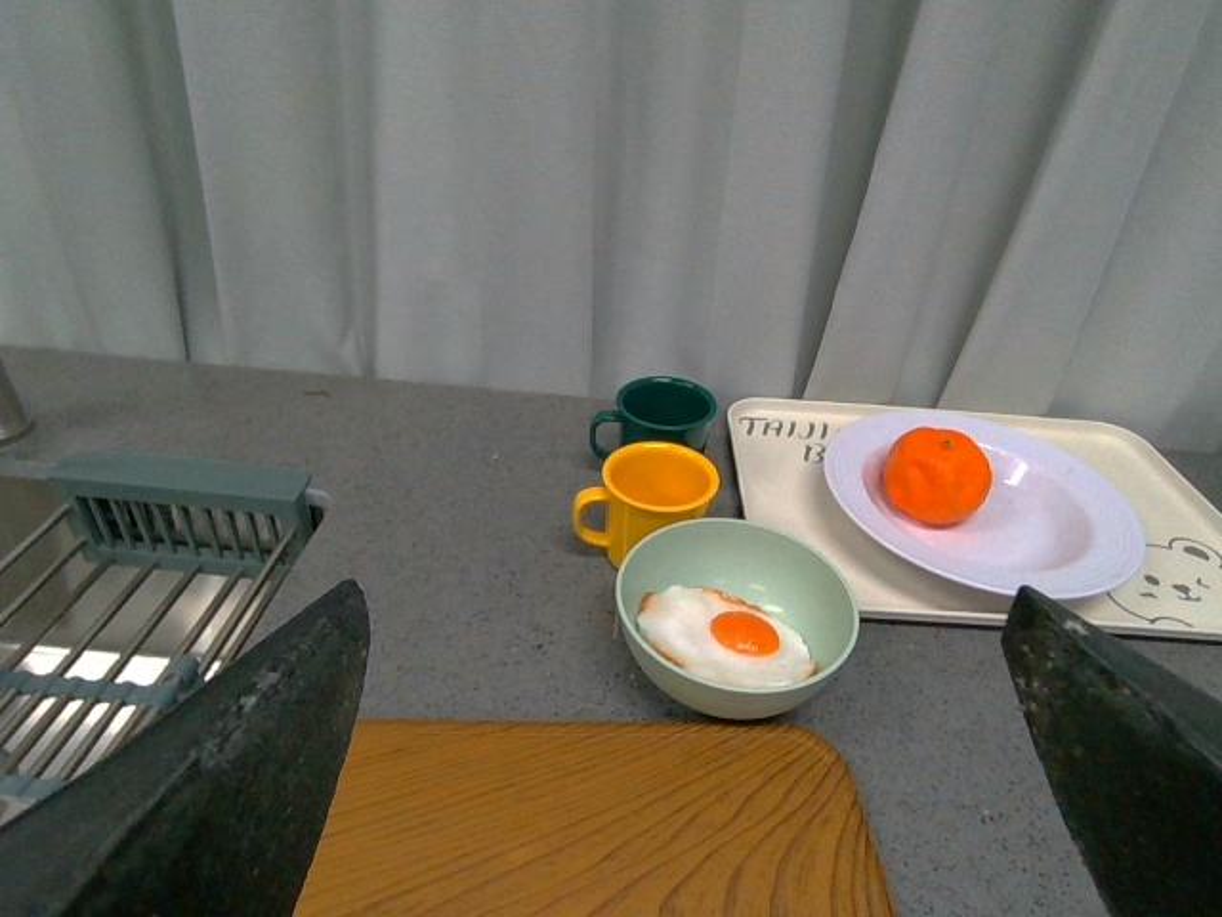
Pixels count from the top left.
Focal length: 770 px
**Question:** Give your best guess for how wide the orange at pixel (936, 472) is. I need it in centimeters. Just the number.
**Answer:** 7.3

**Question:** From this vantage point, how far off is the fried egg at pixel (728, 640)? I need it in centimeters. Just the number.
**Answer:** 43.7

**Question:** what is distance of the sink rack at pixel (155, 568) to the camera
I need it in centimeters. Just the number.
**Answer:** 60.5

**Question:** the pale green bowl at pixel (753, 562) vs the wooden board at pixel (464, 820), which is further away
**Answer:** pale green bowl

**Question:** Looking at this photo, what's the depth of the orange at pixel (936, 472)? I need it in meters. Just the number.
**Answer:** 0.548

